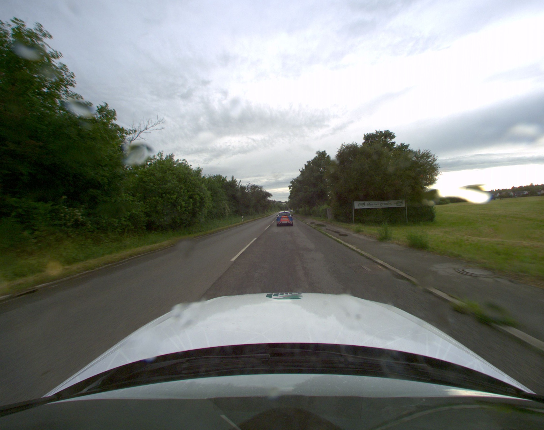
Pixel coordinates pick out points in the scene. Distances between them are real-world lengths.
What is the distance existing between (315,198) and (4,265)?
1793 inches

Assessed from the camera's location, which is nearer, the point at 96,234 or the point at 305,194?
the point at 96,234

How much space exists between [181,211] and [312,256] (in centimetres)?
1301

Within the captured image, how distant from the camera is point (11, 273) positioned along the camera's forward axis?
6.66 m

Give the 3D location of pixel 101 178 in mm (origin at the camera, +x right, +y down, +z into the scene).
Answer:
(-9084, -1932, 12058)

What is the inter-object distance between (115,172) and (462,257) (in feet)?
58.3

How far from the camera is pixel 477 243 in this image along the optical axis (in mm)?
7875

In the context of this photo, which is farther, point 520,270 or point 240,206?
point 240,206

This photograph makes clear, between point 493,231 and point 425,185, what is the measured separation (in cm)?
817

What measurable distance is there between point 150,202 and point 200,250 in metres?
8.81

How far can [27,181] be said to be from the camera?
32.3 ft

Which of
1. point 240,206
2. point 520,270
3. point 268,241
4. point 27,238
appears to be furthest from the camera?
point 240,206

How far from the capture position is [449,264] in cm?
542

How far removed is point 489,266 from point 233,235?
13784mm

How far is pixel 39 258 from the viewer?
8039mm

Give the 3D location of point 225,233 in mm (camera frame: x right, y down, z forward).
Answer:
(-3905, 1530, 18802)

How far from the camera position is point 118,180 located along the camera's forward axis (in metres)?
13.6

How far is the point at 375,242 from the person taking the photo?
32.3 feet

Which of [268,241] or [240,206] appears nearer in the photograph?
[268,241]

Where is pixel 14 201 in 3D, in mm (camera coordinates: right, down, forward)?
(-9647, -501, 8621)

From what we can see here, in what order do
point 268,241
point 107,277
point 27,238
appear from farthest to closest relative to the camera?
point 268,241, point 27,238, point 107,277

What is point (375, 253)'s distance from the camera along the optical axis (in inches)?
288

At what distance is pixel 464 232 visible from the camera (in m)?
12.6
